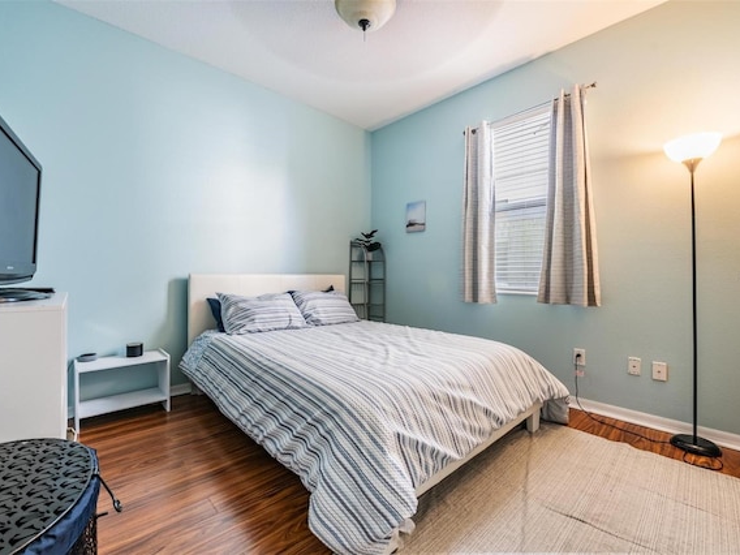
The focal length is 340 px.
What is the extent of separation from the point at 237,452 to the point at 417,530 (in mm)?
1084

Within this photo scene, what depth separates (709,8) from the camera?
2.00 meters

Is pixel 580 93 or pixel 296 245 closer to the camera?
pixel 580 93

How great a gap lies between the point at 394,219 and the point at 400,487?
120 inches

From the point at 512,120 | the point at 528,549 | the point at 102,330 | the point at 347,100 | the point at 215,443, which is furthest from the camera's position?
the point at 347,100

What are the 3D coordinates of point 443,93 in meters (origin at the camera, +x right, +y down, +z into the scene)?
(0.70, -1.76, 3.21)

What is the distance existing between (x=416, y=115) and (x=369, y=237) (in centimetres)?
141

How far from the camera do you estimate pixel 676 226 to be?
2120 millimetres

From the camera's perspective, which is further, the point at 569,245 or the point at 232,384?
the point at 569,245

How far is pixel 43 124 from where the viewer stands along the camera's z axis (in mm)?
2139

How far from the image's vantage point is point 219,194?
291 centimetres

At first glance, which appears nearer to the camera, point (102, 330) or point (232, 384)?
point (232, 384)

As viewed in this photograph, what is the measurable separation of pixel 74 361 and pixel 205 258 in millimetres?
1097

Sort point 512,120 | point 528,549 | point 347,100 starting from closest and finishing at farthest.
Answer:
point 528,549
point 512,120
point 347,100

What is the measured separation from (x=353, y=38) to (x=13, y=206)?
2.25 m

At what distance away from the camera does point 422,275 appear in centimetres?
352

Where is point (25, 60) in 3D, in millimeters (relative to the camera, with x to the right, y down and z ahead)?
(-2142, -1349, 2082)

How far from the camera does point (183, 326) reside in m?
2.75

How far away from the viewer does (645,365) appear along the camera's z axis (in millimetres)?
2227

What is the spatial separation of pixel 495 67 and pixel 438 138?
2.55 ft

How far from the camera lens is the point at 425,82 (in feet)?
9.96

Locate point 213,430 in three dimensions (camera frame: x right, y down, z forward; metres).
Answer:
(-1.00, 0.97, 2.13)

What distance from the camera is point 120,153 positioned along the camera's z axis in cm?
243
